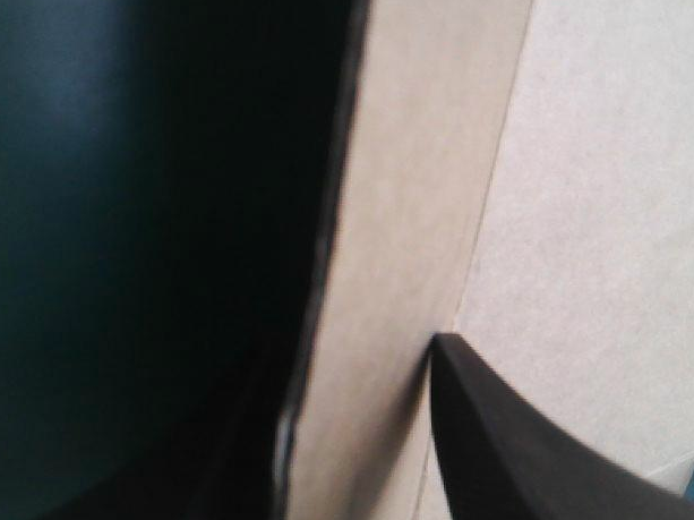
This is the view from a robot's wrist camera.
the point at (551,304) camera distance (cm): 16.7
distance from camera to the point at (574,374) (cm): 18.8
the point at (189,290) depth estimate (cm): 11.4
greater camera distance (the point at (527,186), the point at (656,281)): point at (656,281)
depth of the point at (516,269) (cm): 15.2
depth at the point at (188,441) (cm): 8.1
